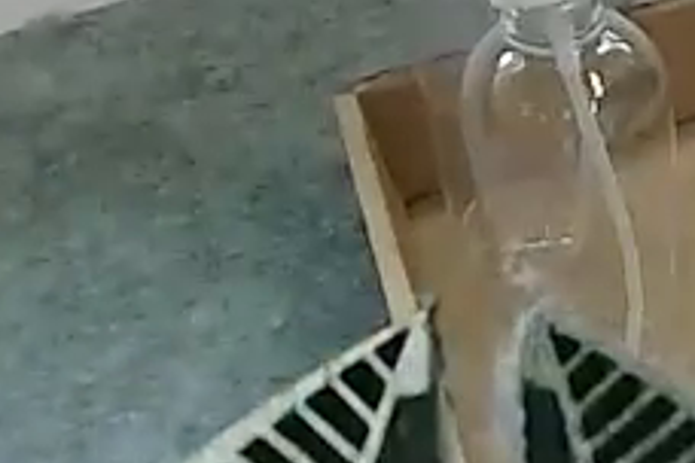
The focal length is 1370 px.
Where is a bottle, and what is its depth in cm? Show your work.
Location: (562, 108)
Edges: (471, 57), (654, 50)
Apparent size = sqrt((654 - 471)**2 + (57 - 50)**2) = 183 px
True size ~ 3.5 cm
Distance = focal length * true size / apparent size = 1370 * 3.5 / 183 = 26.2 cm
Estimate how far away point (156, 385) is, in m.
0.332
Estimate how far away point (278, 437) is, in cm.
10.9
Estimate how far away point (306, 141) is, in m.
0.397
